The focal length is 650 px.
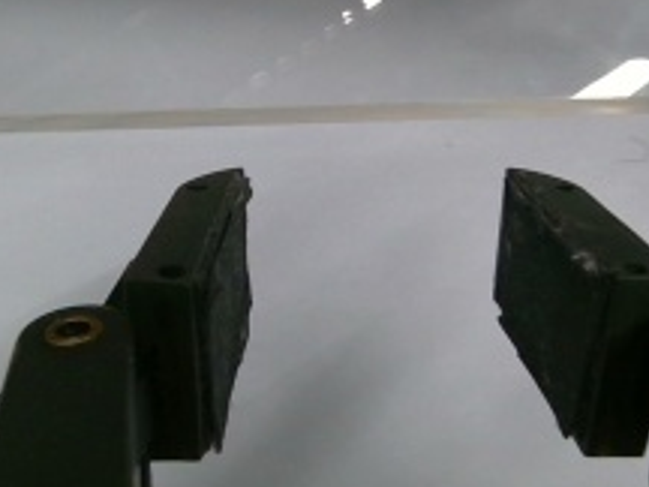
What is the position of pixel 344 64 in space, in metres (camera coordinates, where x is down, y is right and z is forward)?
(-0.049, 0.005, 0.177)

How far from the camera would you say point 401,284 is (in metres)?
0.148

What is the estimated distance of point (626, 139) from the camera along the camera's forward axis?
0.586 ft

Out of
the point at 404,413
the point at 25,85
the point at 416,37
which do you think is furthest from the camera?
the point at 416,37

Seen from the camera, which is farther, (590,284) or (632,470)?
(632,470)

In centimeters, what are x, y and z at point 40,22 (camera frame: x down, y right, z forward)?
(-5.7, -7.4, 16.8)

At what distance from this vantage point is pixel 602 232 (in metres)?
0.082

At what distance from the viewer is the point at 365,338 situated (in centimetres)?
14.0

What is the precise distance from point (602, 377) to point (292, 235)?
0.086m

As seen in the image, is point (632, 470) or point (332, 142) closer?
point (632, 470)

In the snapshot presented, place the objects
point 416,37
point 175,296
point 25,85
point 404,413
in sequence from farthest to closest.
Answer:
point 416,37
point 25,85
point 404,413
point 175,296

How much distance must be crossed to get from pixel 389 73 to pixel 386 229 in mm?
50

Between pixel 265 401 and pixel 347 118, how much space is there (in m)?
0.075

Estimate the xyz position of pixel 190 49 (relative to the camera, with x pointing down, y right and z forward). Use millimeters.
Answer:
(-51, -35, 171)

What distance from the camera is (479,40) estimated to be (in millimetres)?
189

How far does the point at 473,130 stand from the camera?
0.565 feet

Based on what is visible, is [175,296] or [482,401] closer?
[175,296]

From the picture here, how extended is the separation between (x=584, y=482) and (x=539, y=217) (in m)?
0.072

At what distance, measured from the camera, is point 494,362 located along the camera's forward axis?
14.2 centimetres

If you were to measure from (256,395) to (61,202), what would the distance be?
0.200ft

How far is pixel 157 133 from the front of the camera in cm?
15.7

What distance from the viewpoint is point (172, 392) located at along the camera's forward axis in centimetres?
7.5

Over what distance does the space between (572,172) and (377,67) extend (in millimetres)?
59
